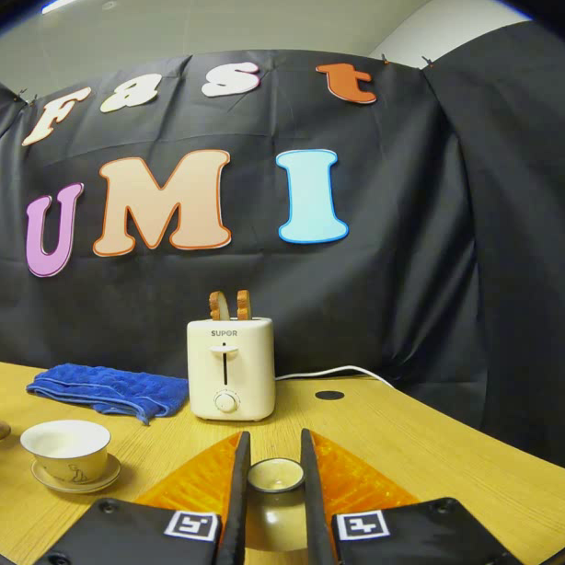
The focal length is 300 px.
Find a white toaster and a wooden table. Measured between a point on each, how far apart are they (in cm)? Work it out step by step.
White toaster: pixel (230, 370), depth ≈ 42.7 cm
Wooden table: pixel (426, 466), depth ≈ 25.2 cm
Difference in the image plane ≈ 25.3 cm
Depth difference = 42.7 - 25.2 = 17.5 cm
Total distance = √(difference in the image plane² + depth difference²) = √(25.3² + 17.5²) = 30.8 cm
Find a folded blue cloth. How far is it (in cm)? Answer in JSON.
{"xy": [109, 389], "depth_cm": 46.7}
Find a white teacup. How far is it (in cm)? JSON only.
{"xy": [64, 439], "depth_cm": 21.5}
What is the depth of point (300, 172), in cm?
74.5
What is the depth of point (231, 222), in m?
0.750
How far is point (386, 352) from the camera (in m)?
0.720
